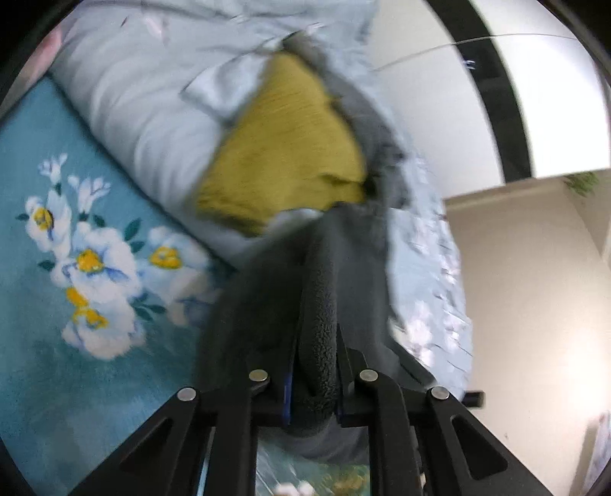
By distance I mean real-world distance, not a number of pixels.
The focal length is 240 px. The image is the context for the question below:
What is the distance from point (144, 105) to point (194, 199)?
0.353 ft

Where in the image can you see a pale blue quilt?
(126,103)

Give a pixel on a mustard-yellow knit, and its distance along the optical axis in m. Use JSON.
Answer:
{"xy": [290, 145], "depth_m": 0.206}

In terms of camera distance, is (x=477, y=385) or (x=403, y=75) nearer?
(x=403, y=75)

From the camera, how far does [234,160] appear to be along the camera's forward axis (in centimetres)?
18.0

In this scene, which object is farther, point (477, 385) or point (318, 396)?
point (477, 385)

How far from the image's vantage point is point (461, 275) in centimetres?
214.8

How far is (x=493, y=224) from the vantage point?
2186 mm

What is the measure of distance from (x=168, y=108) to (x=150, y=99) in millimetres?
23

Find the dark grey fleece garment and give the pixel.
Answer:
(317, 335)

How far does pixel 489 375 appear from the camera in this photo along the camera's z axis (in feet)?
4.51

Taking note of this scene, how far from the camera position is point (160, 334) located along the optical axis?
0.17 m

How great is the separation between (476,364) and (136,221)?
2279mm

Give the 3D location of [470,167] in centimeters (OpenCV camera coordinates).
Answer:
(109.8, -67.5, 121.4)

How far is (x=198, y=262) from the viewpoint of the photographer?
0.21 metres

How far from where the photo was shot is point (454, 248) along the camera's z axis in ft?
3.17

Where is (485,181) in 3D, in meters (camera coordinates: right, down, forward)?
(1.251, -0.603, 1.233)

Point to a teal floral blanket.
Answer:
(57, 267)

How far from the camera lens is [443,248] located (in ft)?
2.99

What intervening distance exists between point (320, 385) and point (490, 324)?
2.33 m

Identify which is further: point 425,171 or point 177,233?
point 425,171
